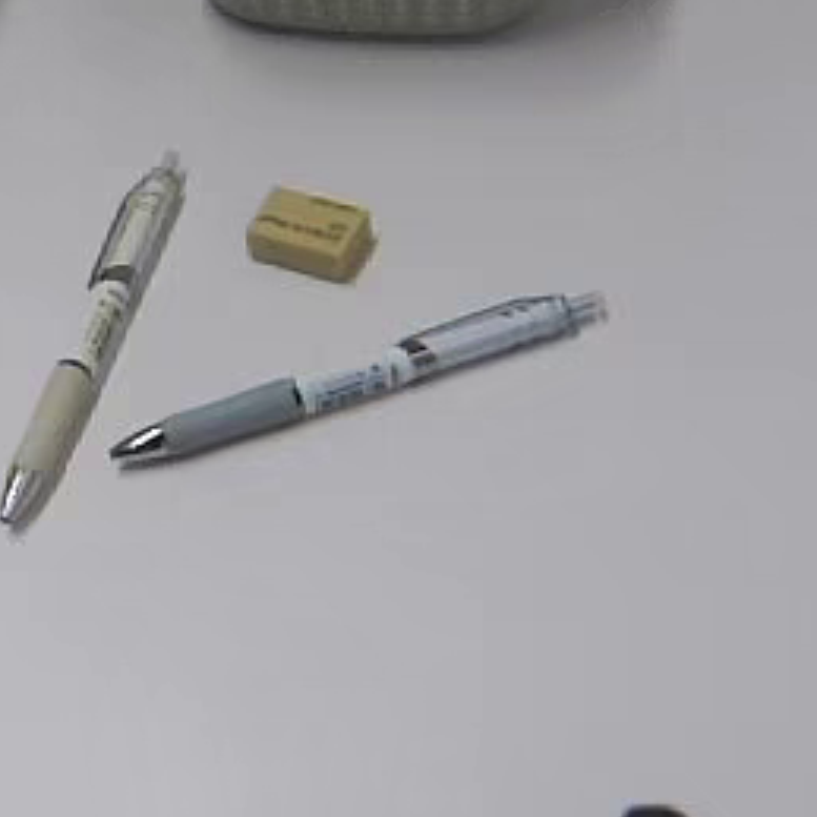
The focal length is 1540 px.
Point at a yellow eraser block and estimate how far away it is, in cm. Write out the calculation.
Location: (304, 231)
Opposite edges: (257, 220), (370, 249)
Size in the image = sqrt((370 - 257)^2 + (249 - 220)^2) = 117 px
Physical size: about 3.4 cm
Distance = focal length * physical size / size in the image = 1540 * 3.4 / 117 = 44.8 cm
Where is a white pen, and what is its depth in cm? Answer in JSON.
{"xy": [143, 222], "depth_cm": 46.5}
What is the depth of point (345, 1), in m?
0.496
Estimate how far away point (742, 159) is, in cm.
46.6
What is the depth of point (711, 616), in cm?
37.9
